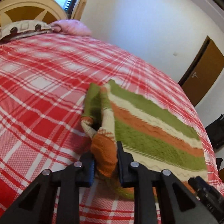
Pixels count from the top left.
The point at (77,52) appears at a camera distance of 17.5 inches.
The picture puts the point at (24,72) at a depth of 7.9 inches.
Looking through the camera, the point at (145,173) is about 2.5 inches away.
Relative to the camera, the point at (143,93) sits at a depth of 14.8 inches.
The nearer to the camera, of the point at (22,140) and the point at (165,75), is the point at (22,140).
